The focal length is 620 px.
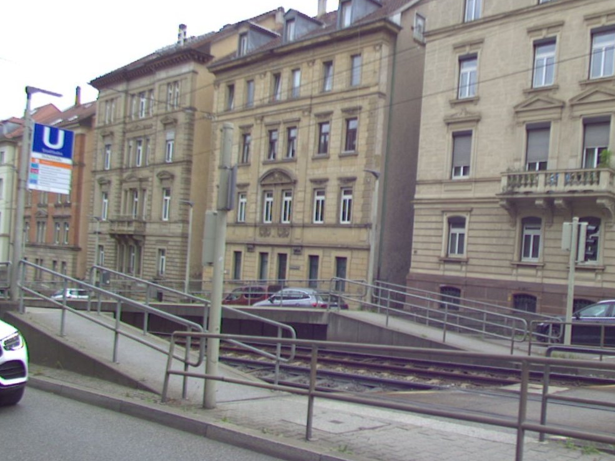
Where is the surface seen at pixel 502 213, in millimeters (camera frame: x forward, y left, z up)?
(25078, -8069, 710)

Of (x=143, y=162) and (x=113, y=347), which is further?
(x=143, y=162)

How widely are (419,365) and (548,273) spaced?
1223 centimetres

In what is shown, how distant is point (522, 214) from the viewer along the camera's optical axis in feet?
80.0

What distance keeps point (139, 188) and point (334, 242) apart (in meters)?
21.4

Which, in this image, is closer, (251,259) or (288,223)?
(288,223)

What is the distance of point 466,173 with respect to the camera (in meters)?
27.3

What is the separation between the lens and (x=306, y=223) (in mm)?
34071

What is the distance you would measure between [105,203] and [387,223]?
95.5 feet

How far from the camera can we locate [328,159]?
33.1m

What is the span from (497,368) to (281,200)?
24.3 m

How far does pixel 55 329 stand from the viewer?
10.7 metres

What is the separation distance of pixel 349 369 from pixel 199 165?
33472 millimetres

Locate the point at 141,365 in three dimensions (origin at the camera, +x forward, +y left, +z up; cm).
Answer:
(901, 232, -185)

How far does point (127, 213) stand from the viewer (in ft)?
162

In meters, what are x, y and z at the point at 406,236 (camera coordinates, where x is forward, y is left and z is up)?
(32.68, -5.30, -0.32)

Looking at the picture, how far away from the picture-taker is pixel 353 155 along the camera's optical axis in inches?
1249

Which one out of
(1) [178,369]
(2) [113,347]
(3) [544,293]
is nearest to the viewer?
(1) [178,369]

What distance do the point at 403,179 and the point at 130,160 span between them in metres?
25.3

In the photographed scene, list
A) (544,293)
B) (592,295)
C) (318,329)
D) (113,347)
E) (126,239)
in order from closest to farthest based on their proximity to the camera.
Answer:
(113,347) → (318,329) → (592,295) → (544,293) → (126,239)

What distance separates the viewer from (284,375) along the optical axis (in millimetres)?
11975

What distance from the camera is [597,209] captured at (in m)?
22.0
